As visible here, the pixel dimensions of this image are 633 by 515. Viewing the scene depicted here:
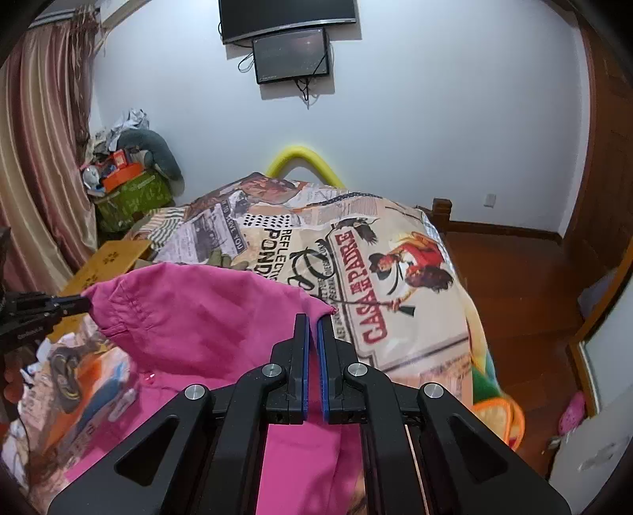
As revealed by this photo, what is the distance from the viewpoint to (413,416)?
62 millimetres

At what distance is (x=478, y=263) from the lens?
1.20 m

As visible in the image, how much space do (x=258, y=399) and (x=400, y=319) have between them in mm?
320

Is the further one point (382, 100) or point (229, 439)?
point (382, 100)

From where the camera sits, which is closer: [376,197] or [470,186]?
[376,197]

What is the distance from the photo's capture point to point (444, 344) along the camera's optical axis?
288 mm

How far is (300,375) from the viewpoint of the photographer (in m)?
0.08

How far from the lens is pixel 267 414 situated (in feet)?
0.21

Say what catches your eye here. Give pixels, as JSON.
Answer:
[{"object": "pink pants", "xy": [206, 325]}]

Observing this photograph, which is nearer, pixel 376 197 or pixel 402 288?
pixel 402 288

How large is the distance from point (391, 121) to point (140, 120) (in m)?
1.65

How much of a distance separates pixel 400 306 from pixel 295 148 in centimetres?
121.3

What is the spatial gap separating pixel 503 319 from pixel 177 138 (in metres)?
2.22

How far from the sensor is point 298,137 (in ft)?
4.20

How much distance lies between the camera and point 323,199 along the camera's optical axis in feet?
2.12

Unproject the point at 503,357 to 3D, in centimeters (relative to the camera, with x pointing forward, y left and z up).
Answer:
(74.8, -84.5, -41.2)

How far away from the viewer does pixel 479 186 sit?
4.044ft

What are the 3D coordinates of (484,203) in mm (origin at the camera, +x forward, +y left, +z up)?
(1293, -1168, 393)
